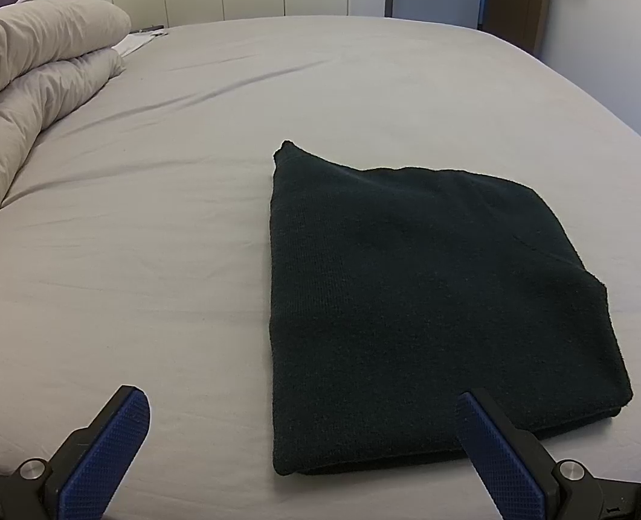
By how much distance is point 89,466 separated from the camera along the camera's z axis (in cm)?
6.6

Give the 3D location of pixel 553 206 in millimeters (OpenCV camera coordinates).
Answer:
(252, -63, 345)

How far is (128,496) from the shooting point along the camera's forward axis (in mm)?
163

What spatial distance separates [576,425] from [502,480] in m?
0.164

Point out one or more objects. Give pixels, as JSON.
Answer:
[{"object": "bed", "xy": [130, 269]}, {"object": "folded dark garment", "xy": [426, 310]}]

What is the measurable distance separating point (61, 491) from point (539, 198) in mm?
411

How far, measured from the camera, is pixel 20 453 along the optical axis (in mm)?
169

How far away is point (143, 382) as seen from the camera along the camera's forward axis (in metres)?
0.220

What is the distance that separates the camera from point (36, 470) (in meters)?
0.057

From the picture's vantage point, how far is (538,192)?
0.362 metres

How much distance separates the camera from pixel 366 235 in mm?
277

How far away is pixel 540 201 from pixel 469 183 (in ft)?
0.259

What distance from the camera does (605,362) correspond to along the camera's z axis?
0.205 meters

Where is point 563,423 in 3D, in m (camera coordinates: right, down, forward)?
(0.155, 0.099, 0.181)

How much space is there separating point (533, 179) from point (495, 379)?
28.2 cm
